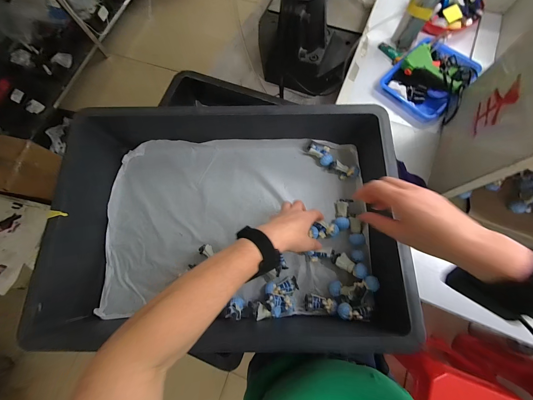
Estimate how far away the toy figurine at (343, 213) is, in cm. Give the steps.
Endpoints: (340, 199), (343, 230)
Real size ~ 6.4 cm
Size in the image = sqrt((343 - 340)**2 + (230 - 199)**2) = 31 px
Focal length ~ 230 px
Depth = focal length * real size / size in the image = 230 * 6.4 / 31 = 47.5 cm
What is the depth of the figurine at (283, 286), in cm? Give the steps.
Endpoints: (264, 291), (297, 283)
Real size ~ 6.4 cm
Size in the image = sqrt((297 - 264)**2 + (291 - 283)**2) = 34 px
Depth = focal length * real size / size in the image = 230 * 6.4 / 34 = 43.3 cm
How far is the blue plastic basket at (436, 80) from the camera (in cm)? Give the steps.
Endpoints: (457, 51), (403, 110)
Real size ~ 21.5 cm
Size in the image = sqrt((457 - 403)**2 + (110 - 51)**2) = 80 px
Depth = focal length * real size / size in the image = 230 * 21.5 / 80 = 61.8 cm
